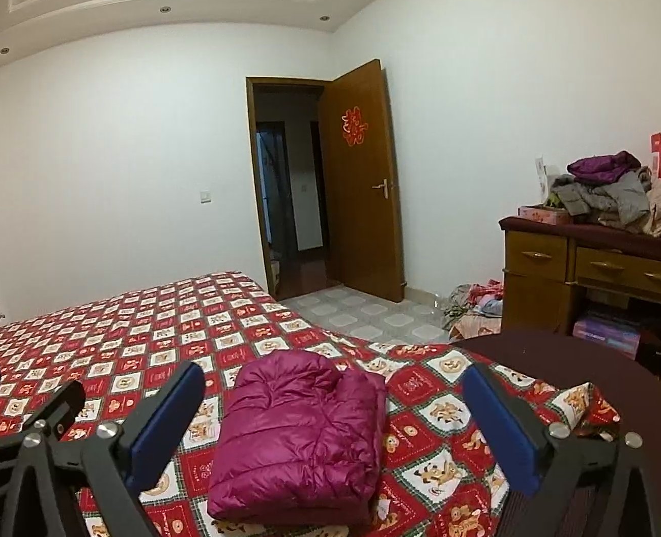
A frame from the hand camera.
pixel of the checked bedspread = (x=147, y=330)
